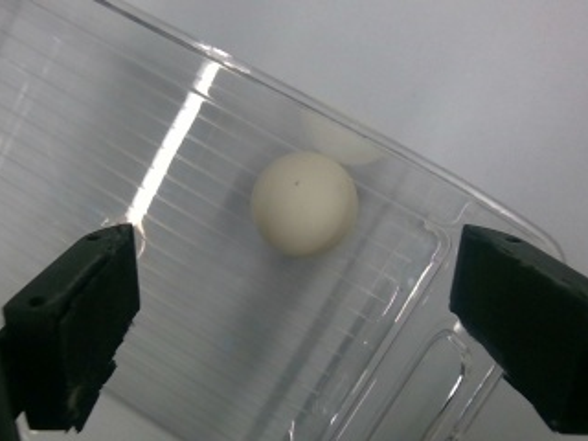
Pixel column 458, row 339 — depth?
17.9 cm
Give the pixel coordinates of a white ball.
column 304, row 203
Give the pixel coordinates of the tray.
column 37, row 138
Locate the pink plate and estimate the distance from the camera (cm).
no pink plate in this image
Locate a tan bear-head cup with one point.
no tan bear-head cup visible
